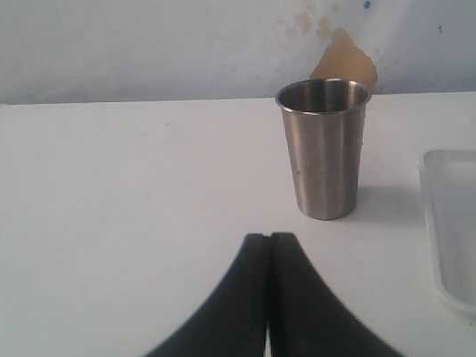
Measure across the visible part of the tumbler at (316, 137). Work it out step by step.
Actual span ≈ 13.3 cm
Opposite edges: (306, 214), (325, 79)
Apparent span = √((325 - 306)² + (214 - 79)²) = 136 px
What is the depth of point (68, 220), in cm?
47.0
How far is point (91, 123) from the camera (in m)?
0.70
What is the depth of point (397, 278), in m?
0.36
